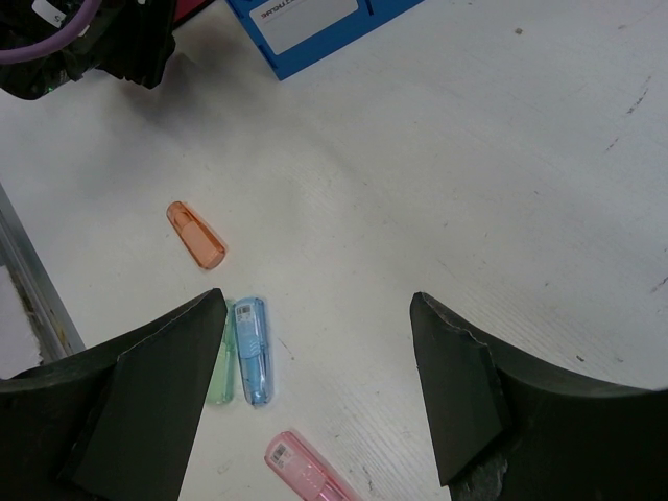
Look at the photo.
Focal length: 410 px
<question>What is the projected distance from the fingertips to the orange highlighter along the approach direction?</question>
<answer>15.3 cm</answer>
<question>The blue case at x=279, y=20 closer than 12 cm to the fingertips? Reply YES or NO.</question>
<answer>NO</answer>
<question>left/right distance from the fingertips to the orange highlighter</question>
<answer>Left 10.9 cm</answer>
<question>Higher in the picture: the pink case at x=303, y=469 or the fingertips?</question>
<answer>The fingertips</answer>
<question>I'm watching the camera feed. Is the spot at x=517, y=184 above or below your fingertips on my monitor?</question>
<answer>Above</answer>
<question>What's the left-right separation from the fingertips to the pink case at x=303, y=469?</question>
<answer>Left 1.5 cm</answer>
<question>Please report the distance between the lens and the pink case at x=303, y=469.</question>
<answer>28.4 cm</answer>
